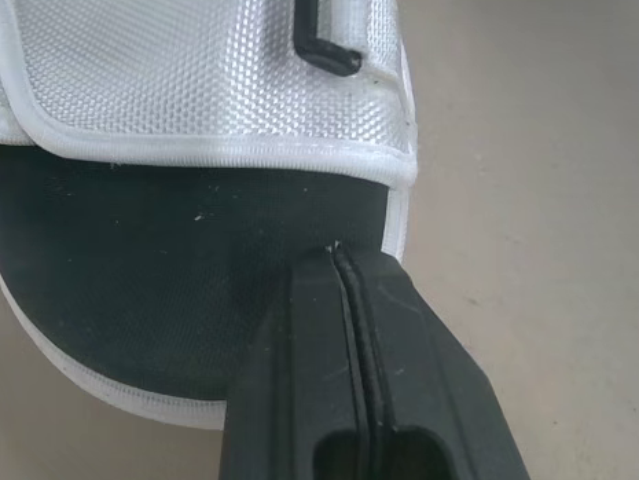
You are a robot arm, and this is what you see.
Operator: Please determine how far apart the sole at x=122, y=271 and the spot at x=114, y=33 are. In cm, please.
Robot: approx. 5.0 centimeters
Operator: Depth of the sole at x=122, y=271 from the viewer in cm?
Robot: approx. 10.2 centimeters
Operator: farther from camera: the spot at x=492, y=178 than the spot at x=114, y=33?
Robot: yes
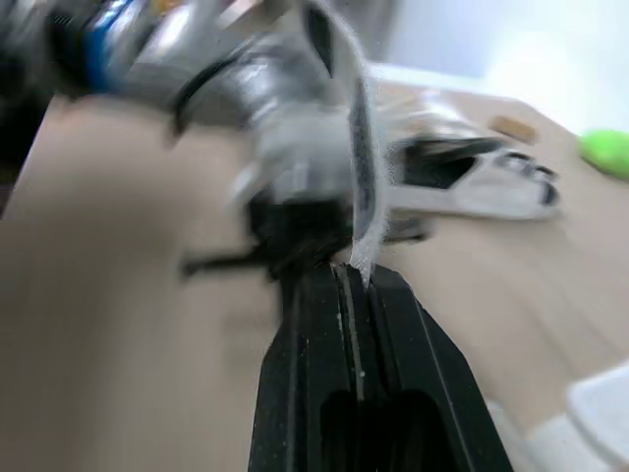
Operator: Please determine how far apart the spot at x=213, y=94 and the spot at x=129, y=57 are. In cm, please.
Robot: approx. 5.0 centimeters
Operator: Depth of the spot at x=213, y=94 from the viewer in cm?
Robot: approx. 20.1 centimeters
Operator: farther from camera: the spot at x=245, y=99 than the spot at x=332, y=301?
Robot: yes
